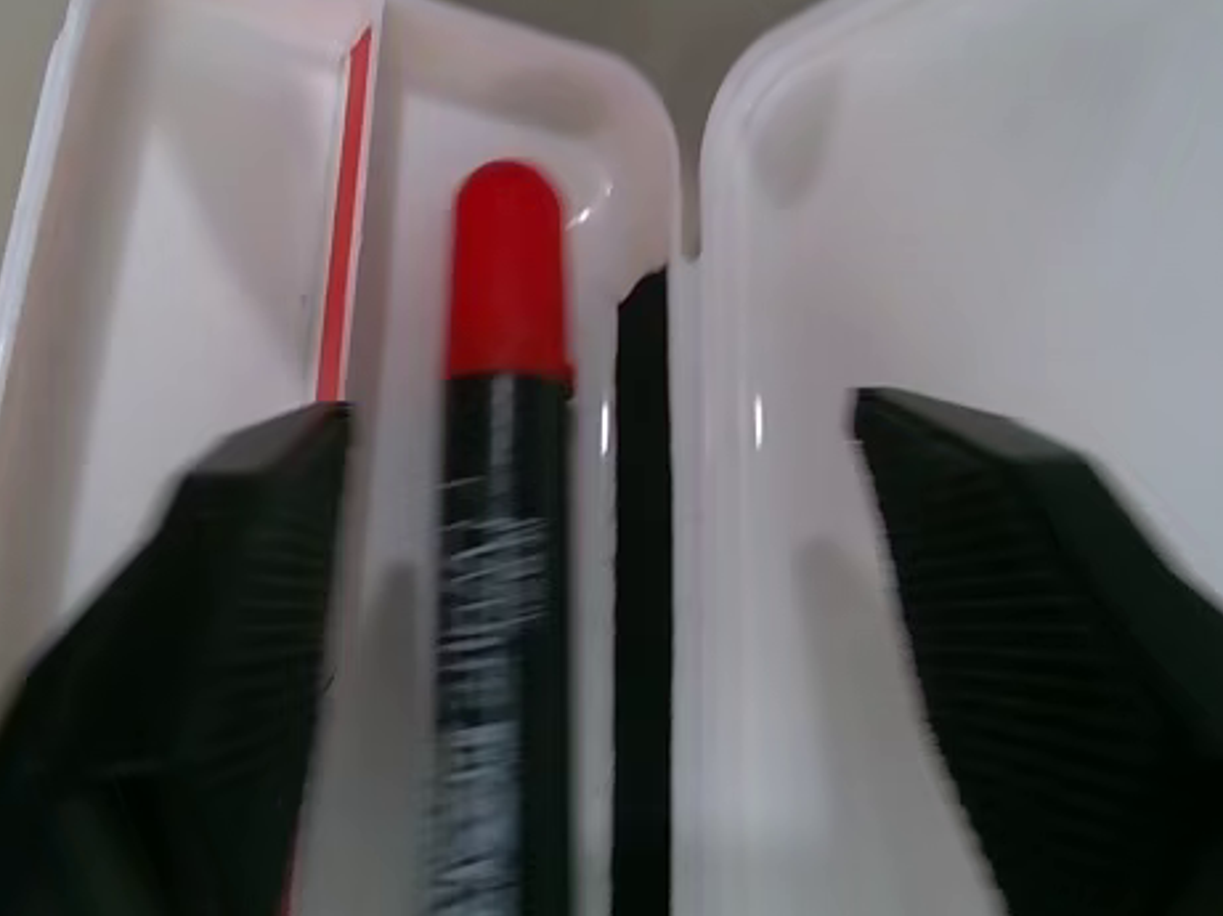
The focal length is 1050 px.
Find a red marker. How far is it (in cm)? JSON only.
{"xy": [502, 601], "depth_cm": 13.6}
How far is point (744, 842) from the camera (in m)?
0.143
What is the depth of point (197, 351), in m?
0.141
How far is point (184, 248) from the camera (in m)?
0.144
